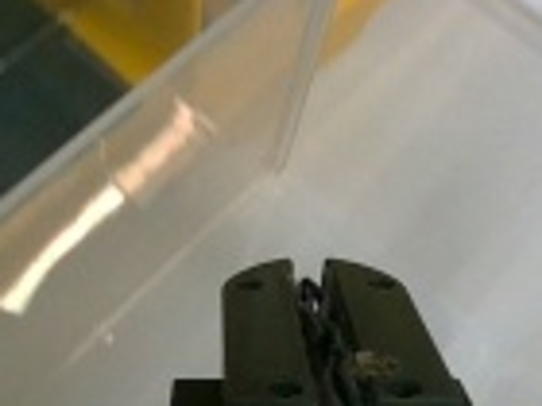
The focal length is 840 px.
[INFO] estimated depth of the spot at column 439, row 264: 0.22 m
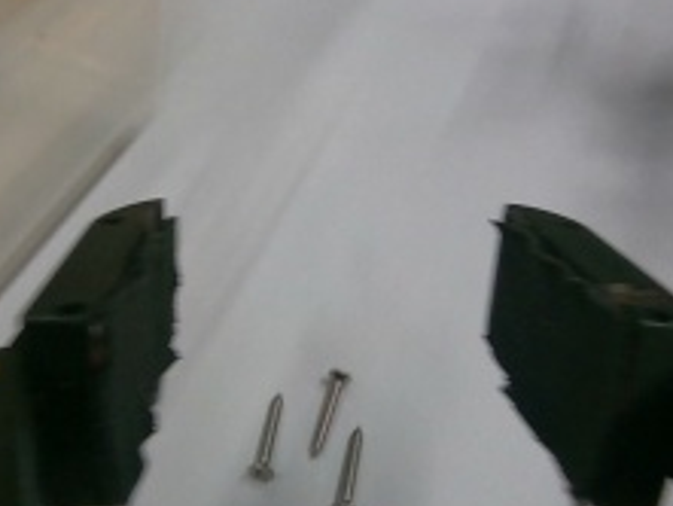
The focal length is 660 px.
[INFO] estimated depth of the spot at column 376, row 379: 0.20 m
